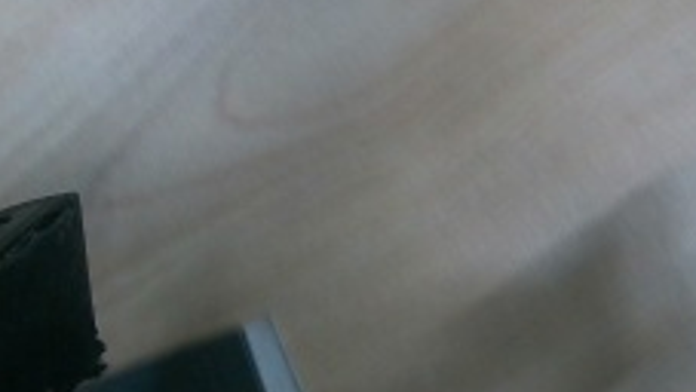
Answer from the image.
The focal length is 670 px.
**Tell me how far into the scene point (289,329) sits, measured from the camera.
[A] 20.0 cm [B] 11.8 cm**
B

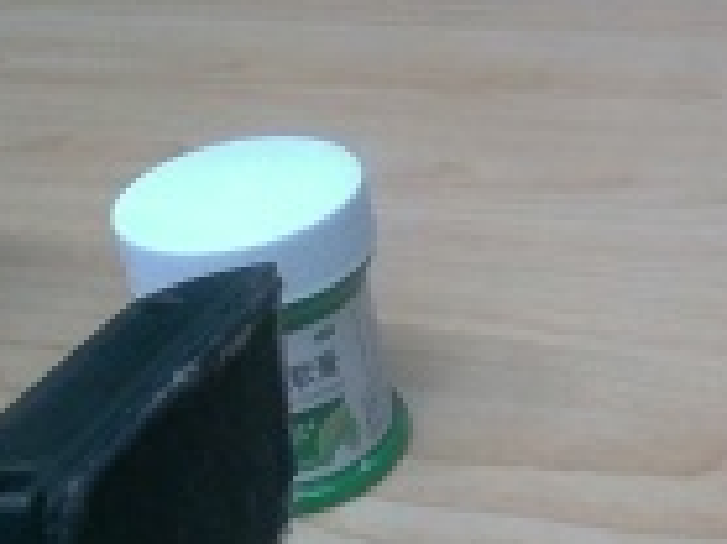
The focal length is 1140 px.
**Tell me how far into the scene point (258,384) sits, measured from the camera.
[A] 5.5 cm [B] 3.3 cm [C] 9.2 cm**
C

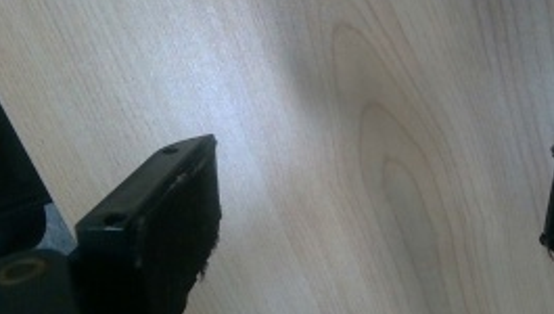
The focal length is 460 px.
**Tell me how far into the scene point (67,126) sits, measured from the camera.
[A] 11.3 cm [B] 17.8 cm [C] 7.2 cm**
B

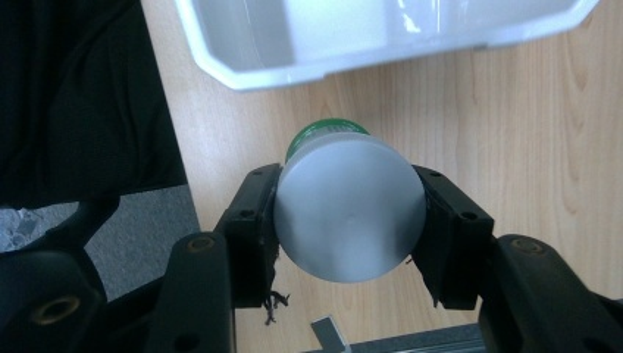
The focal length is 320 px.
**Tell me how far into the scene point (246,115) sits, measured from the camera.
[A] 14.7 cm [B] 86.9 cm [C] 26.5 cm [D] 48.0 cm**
C

